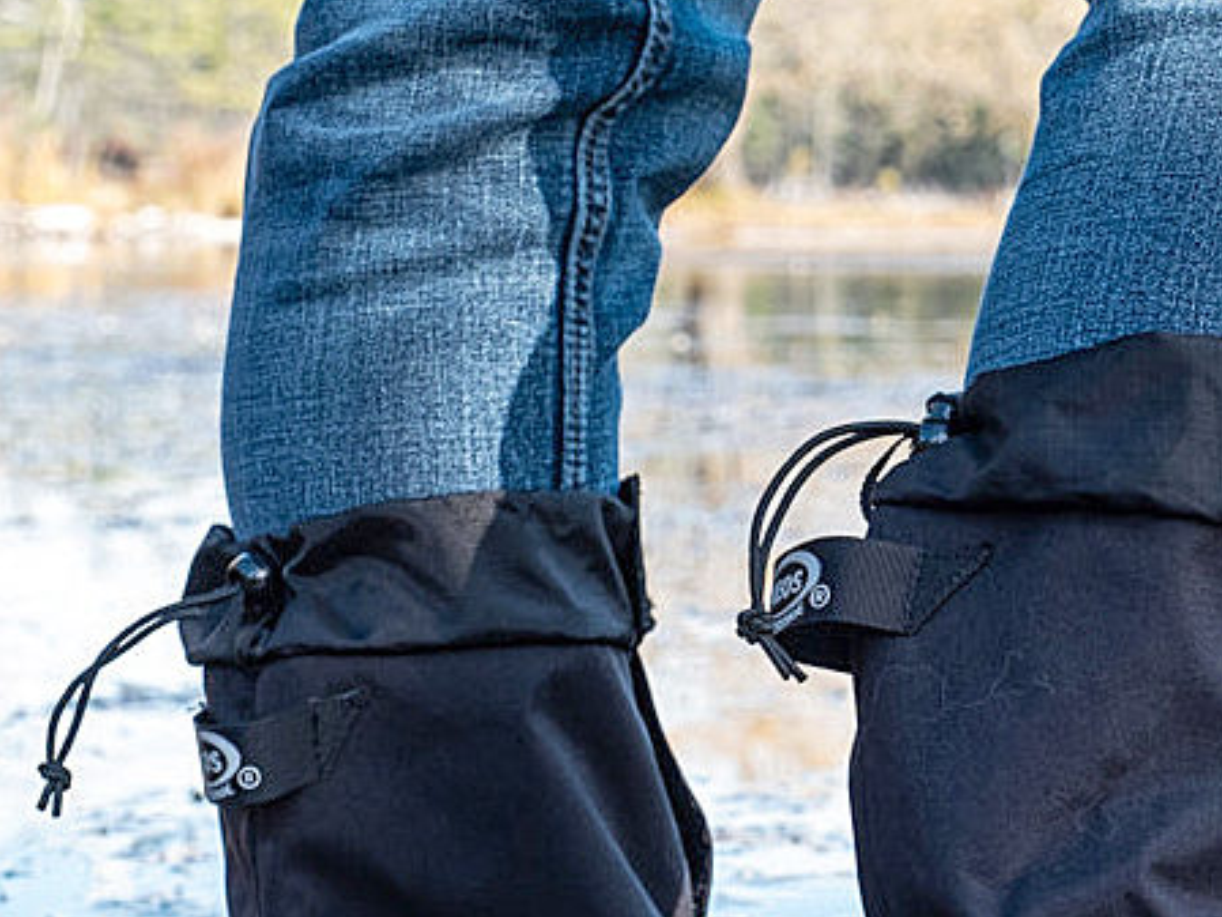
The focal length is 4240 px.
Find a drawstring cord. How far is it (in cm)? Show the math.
Location: (790, 491)
Endpoints: (738, 632), (937, 393)
Span in the image = sqrt((937 - 738)^2 + (632 - 393)^2) = 311 px
Actual span: about 9.8 cm
Distance from the camera = focal length * actual span / span in the image = 4240 * 9.8 / 311 = 133.6 cm
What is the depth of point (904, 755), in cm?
124.8
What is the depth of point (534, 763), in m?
1.394
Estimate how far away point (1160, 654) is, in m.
1.226
